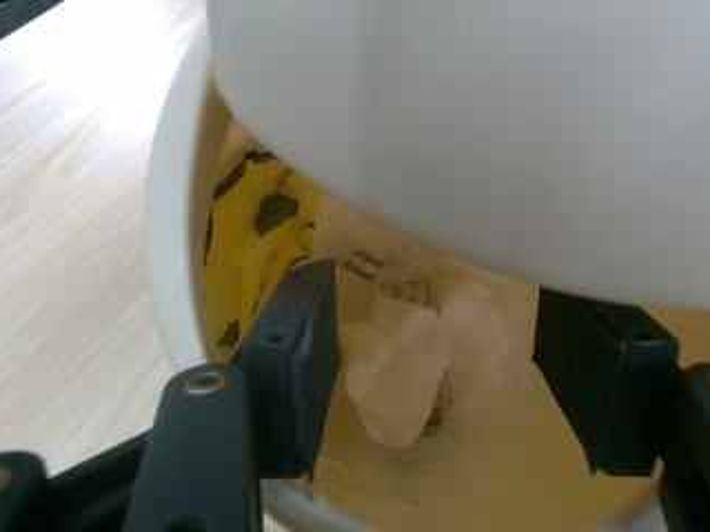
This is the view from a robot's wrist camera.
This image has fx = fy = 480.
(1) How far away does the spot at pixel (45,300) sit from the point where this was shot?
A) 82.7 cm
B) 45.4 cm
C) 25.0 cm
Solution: C
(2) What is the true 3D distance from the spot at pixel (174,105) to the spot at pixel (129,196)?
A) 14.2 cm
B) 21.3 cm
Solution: B
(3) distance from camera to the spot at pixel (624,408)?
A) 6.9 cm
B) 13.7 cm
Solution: A
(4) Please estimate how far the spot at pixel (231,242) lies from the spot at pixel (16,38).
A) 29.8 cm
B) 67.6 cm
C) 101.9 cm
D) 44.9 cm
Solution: A
